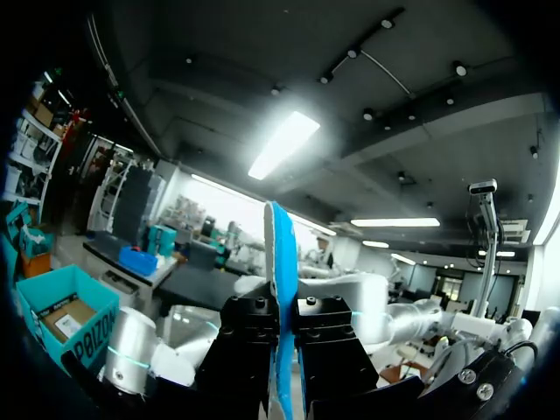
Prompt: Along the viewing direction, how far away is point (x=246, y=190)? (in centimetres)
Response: Around 514.1cm.

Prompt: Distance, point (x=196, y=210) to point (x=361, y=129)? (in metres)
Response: Around 4.775m, point to point.

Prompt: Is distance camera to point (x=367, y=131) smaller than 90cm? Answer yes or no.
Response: No.

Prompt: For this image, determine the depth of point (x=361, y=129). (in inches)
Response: Roughly 88.3in from the viewpoint.

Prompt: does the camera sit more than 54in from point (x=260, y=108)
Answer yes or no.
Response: Yes.

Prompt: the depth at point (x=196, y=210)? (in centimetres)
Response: 505.7cm.

